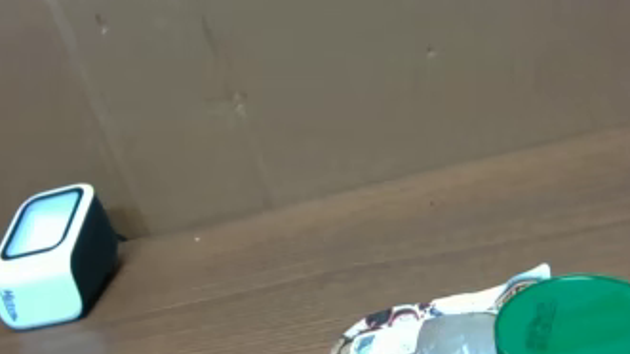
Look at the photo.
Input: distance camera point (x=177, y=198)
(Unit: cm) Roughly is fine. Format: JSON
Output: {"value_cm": 67}
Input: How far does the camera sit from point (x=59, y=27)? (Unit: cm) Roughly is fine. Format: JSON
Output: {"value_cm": 61}
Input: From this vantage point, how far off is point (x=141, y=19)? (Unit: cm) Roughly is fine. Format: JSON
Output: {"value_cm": 59}
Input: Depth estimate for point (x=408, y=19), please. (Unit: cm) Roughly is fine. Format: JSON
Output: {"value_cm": 56}
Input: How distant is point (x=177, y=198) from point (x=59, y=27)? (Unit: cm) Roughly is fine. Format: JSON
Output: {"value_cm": 20}
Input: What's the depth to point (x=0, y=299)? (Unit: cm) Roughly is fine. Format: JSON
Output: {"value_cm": 56}
